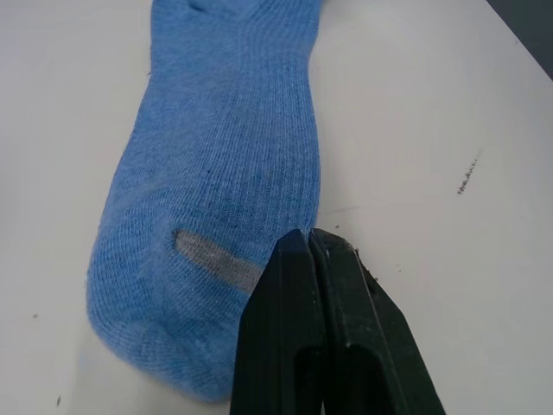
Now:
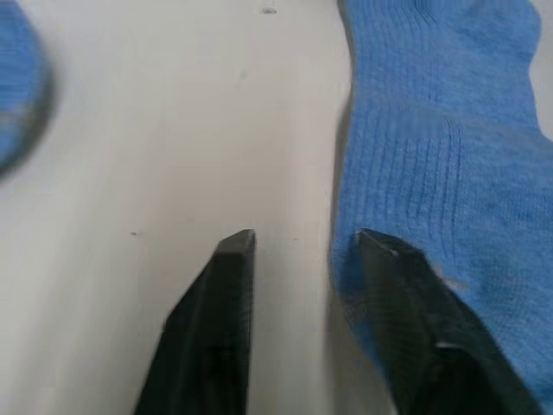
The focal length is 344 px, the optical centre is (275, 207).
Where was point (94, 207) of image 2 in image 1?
out of view
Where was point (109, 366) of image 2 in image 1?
out of view
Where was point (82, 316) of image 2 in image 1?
out of view
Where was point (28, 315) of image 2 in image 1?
out of view
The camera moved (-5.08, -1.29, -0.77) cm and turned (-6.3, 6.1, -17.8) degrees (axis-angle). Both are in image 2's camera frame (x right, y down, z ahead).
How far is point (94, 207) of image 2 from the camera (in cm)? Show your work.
Same point in image 1: out of view, so can't triangulate
Depth by eye ≈ 10.8 cm
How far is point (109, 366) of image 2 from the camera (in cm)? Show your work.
Same point in image 1: out of view, so can't triangulate
Depth by eye ≈ 8.8 cm
